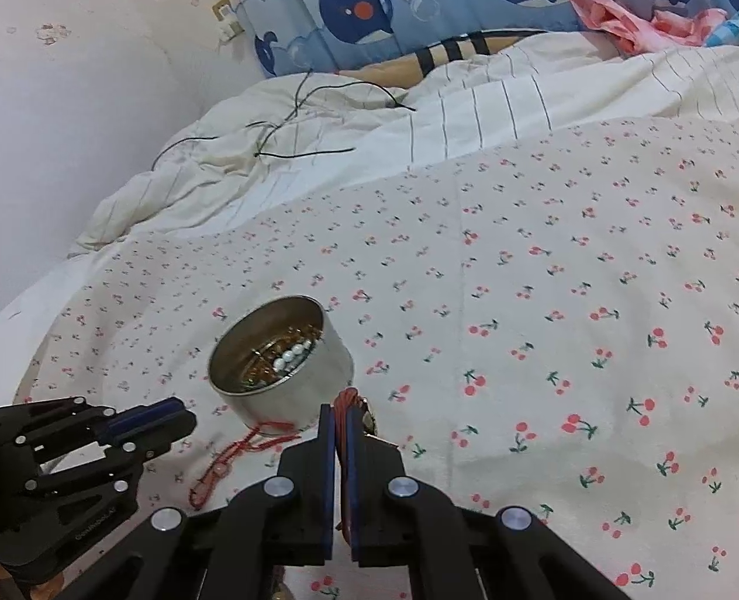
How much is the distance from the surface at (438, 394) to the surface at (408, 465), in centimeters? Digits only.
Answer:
4.6
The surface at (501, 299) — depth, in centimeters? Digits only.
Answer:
23.6
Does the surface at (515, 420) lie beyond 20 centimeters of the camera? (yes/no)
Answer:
no
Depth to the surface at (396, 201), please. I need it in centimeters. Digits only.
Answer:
39.4
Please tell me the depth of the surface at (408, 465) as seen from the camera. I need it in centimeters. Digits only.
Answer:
17.0
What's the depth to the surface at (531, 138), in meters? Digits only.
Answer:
0.380
